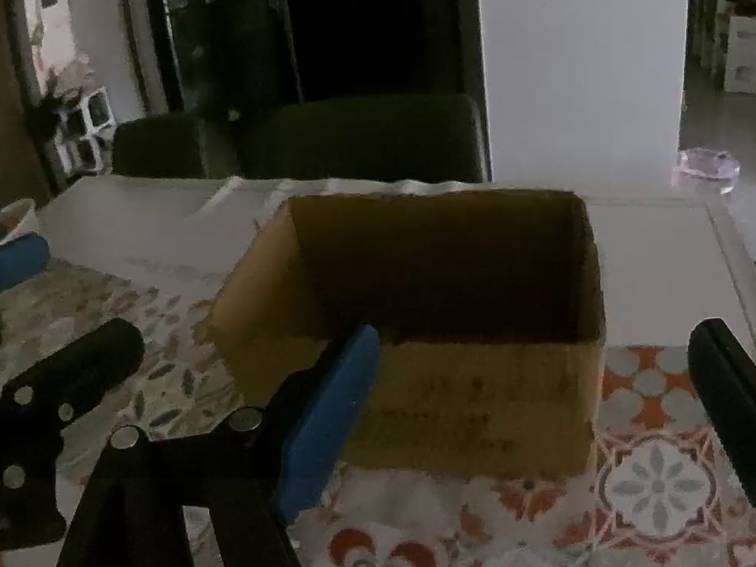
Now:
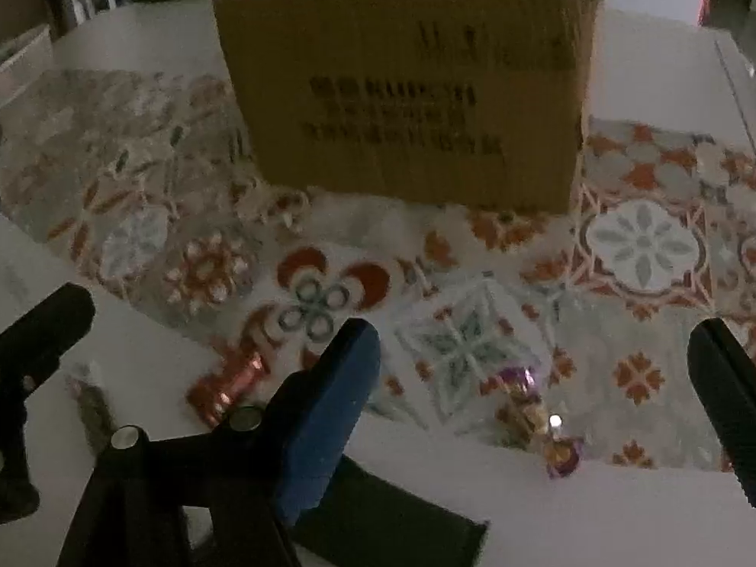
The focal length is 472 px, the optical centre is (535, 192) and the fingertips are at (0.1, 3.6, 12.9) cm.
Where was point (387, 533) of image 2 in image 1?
out of view
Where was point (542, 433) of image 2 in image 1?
out of view
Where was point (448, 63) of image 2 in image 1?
[460, 401]
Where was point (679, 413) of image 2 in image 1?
out of view
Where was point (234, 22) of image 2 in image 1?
[237, 354]
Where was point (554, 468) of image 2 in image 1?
out of view
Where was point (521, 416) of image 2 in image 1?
out of view
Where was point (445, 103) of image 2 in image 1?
[460, 424]
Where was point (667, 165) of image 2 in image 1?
[674, 393]
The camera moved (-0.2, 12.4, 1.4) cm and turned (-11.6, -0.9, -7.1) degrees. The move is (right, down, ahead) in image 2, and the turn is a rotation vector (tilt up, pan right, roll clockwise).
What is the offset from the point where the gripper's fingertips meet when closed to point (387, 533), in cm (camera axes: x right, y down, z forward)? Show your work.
Same point in image 1: out of view, so can't triangulate
Depth by eye ≈ 14.7 cm
Right of the camera ≈ -6.0 cm
Down from the camera ≈ 13.8 cm
From the fingertips = (right, down, depth) − fingertips = (-6.0, 13.8, 14.7) − (0.1, 3.6, 12.9) = (-6.1, 10.2, 1.8) cm
Would closing now pinch that exact spot? no
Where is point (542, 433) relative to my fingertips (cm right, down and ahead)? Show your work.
Same point in image 1: out of view, so can't triangulate
Depth by eye ≈ 18.7 cm
Right of the camera ≈ 0.3 cm
Down from the camera ≈ 10.5 cm
From the fingertips = (right, down, depth) − fingertips = (0.3, 10.5, 18.7) − (0.1, 3.6, 12.9) = (0.2, 6.9, 5.8) cm
Would closing now pinch that exact spot? no
